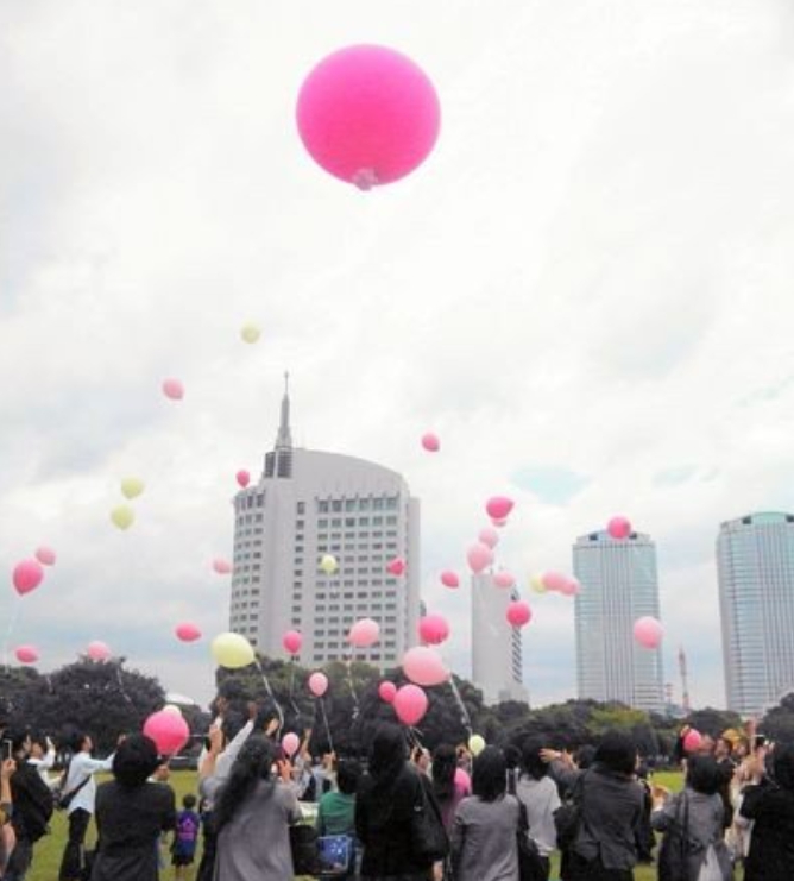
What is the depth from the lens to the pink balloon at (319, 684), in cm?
1275.4
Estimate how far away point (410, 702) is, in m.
7.72
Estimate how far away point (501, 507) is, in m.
10.98
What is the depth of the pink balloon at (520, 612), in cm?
1049.2
